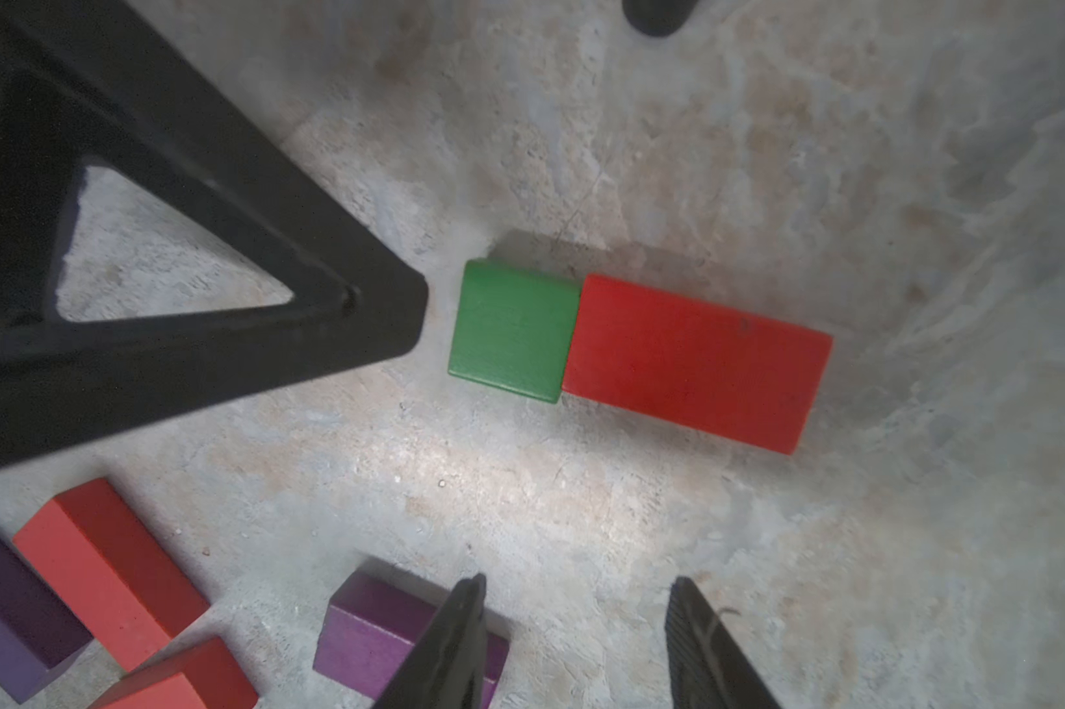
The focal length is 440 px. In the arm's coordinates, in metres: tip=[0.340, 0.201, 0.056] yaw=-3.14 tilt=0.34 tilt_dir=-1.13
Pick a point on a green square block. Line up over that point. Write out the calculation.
Green square block: at (514, 330)
Where the gripper would land: (597, 494)
Offset right in the image ≈ -0.021 m
Offset up in the image ≈ 0.050 m
Image right, in the arm's axes = (cos(yaw), sin(yaw)) = (cos(-3.14), sin(-3.14)) = (-1.000, -0.002)
Image up, in the arm's axes = (-sin(yaw), cos(yaw)) = (0.002, -1.000)
Move = offset right × image right + offset up × image up = -0.021 × (-1.000, -0.002) + 0.050 × (0.002, -1.000) = (0.021, -0.050) m
New position = tip + move = (0.340, 0.201) + (0.021, -0.050) = (0.361, 0.151) m
Length of the move = √(0.021² + (-0.050)²) = 0.054 m
Already lined up (within 0.02 m)? 0.054 ≥ 0.02, so no
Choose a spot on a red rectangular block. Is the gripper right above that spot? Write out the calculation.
Red rectangular block: at (697, 361)
Where the gripper would land: (597, 494)
Offset right in the image ≈ 0.026 m
Offset up in the image ≈ 0.044 m
Image right, in the arm's axes = (cos(yaw), sin(yaw)) = (cos(-3.14), sin(-3.14)) = (-1.000, -0.002)
Image up, in the arm's axes = (-sin(yaw), cos(yaw)) = (0.002, -1.000)
Move = offset right × image right + offset up × image up = 0.026 × (-1.000, -0.002) + 0.044 × (0.002, -1.000) = (-0.026, -0.044) m
New position = tip + move = (0.340, 0.201) + (-0.026, -0.044) = (0.314, 0.157) m
Length of the move = √((-0.026)² + (-0.044)²) = 0.051 m
Lined up (within 0.02 m)? 0.051 ≥ 0.02, so no
